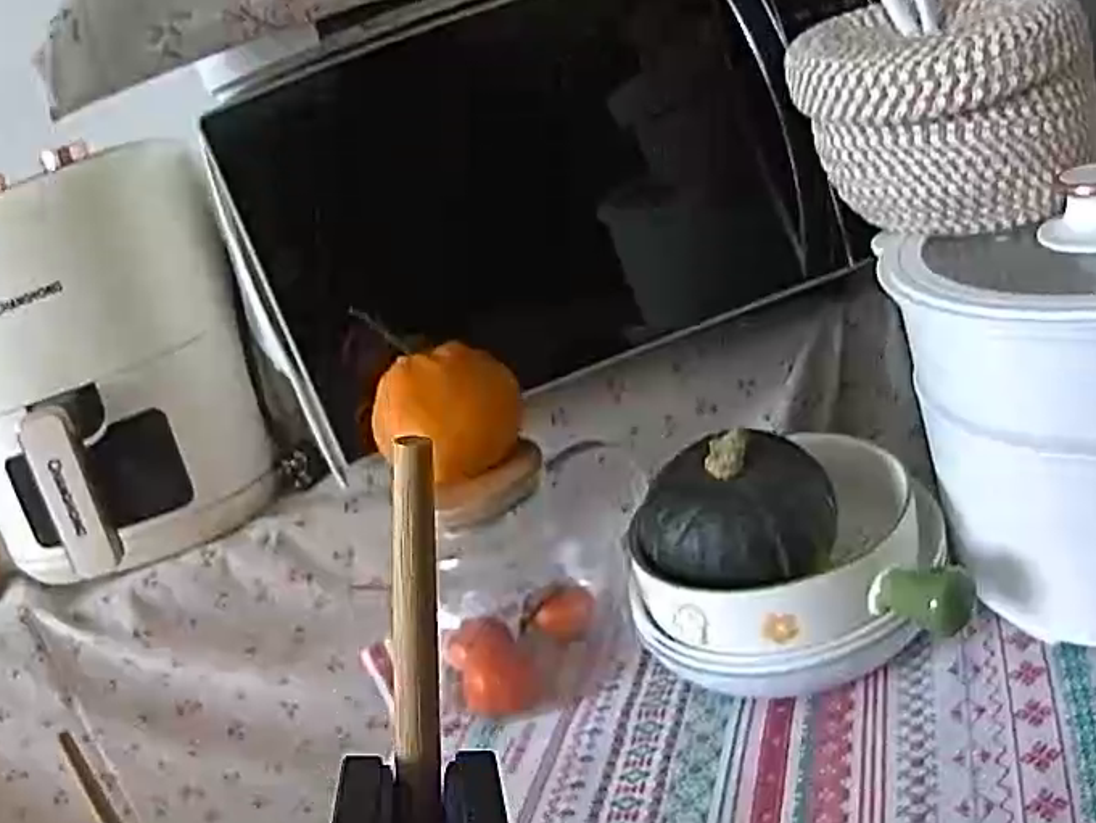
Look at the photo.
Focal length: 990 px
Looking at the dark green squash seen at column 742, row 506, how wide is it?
9.8 cm.
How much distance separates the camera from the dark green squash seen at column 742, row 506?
44.8 cm.
